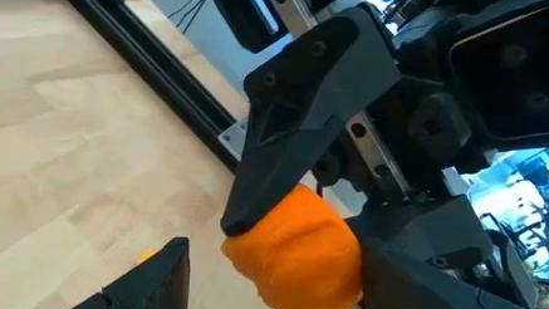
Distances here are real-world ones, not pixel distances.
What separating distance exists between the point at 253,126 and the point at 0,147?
274mm

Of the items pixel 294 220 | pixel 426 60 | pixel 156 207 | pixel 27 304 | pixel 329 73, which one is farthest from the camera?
pixel 156 207

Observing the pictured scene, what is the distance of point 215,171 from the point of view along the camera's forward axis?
50.8cm

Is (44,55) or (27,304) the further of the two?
(44,55)

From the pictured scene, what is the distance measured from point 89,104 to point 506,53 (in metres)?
0.39

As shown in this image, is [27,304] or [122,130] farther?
[122,130]

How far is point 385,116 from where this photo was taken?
0.17 meters

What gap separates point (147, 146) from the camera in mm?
449

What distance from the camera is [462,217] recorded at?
0.506 feet

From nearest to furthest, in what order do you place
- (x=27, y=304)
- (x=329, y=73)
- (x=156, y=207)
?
1. (x=329, y=73)
2. (x=27, y=304)
3. (x=156, y=207)

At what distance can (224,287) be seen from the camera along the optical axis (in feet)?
1.30

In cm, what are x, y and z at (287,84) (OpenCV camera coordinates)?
(0.4, -2.6, 16.0)

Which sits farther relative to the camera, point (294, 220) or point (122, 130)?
point (122, 130)

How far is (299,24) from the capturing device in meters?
0.16

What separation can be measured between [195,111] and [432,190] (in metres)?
0.40

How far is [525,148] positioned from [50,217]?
0.32 meters

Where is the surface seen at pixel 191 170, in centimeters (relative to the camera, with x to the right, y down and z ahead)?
(-9.9, 1.9, 47.6)

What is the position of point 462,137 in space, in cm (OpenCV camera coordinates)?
(7.0, -0.6, 16.0)

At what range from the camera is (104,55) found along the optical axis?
19.75 inches

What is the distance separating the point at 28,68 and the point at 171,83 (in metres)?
0.18

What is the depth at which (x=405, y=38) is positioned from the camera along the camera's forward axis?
0.17 metres

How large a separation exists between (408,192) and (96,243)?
26.4 cm

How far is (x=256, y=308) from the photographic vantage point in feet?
1.34
